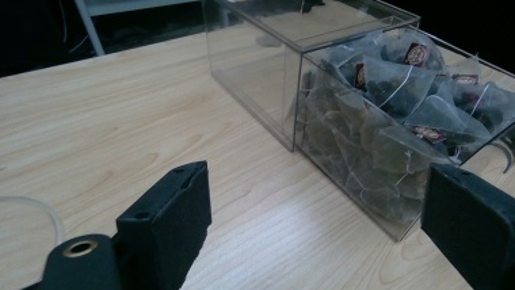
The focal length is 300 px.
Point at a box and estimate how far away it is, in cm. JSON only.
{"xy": [372, 98], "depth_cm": 22.1}
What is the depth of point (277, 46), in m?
0.251
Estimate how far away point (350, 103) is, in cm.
21.9
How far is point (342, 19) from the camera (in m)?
0.376
